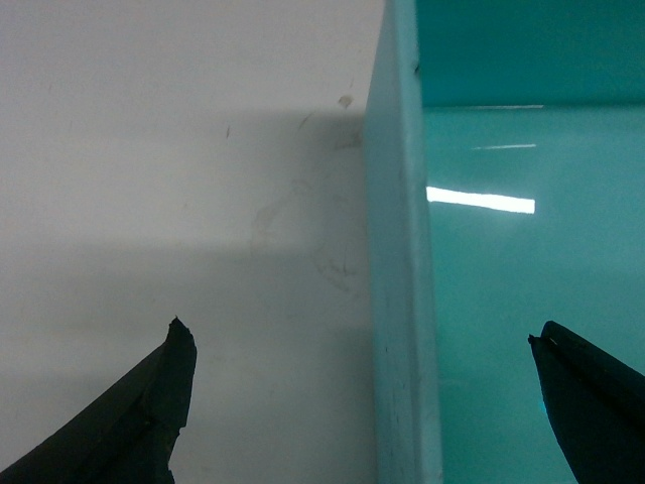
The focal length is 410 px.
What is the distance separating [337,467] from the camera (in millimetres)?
156

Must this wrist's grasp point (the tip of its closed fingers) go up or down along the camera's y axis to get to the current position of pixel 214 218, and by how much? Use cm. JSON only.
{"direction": "up", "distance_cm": 3.6}

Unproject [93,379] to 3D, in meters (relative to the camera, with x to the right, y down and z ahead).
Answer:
(-0.091, 0.049, 0.154)

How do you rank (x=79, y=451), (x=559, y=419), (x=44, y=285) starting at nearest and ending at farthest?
(x=79, y=451), (x=559, y=419), (x=44, y=285)

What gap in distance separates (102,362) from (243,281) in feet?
0.201

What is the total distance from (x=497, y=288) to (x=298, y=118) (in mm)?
109

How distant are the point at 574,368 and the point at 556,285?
92 mm

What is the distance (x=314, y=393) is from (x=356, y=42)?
0.150 meters

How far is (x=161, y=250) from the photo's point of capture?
0.163 meters

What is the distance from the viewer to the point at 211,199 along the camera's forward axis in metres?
0.167

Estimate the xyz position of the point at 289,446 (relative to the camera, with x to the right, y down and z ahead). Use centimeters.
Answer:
(-1.6, 7.6, 15.7)

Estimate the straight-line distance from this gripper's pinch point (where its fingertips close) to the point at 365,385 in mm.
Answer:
68

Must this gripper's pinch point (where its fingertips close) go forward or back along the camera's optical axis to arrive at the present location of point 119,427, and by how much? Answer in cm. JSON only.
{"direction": "back", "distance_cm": 3.2}

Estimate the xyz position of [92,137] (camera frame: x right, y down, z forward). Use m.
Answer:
(-0.099, -0.047, 0.167)

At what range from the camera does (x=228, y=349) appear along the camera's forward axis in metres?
0.160

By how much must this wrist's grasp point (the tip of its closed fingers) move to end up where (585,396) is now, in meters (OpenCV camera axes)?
(0.043, 0.007, -0.017)

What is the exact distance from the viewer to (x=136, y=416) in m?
0.073

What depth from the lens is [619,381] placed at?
80mm

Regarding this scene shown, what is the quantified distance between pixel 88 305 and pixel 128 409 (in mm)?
105

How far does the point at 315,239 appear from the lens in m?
0.168

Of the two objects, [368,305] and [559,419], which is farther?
[368,305]

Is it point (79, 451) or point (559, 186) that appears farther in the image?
point (559, 186)

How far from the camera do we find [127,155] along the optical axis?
0.547 ft

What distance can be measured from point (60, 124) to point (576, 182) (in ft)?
0.711

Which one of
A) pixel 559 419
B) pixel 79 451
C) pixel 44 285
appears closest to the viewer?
pixel 79 451

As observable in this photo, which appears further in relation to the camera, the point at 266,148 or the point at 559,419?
the point at 266,148

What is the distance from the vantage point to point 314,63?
176 mm
